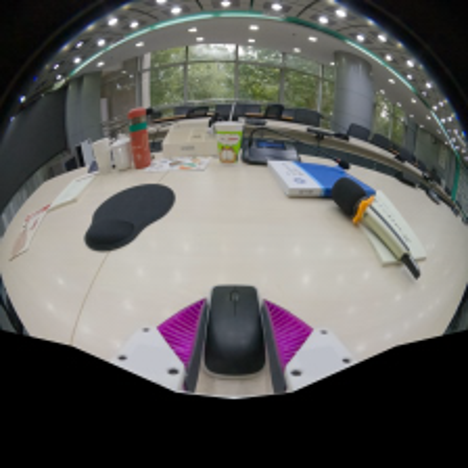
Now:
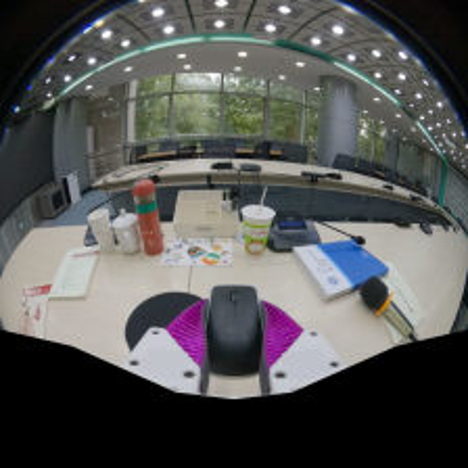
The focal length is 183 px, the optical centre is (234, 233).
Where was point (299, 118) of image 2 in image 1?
[317, 90]
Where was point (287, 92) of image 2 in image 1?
[305, 65]
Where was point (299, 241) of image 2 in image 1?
[276, 158]
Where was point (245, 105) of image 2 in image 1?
[264, 76]
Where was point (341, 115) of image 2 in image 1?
[355, 89]
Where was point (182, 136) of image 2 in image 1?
[197, 103]
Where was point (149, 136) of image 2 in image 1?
[165, 105]
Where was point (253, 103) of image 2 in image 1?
[272, 74]
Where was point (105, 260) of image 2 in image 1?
[101, 177]
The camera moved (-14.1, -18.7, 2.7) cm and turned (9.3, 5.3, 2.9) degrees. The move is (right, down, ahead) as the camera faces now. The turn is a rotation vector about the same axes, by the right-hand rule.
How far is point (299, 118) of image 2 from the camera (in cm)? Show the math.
Same point in image 1: (317, 90)
Lens distortion: too large to triangulate
Depth by eye ≈ 453.3 cm
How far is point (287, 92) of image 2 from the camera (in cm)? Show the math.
Same point in image 1: (305, 65)
Lens distortion: too large to triangulate
Depth by eye ≈ 405.6 cm
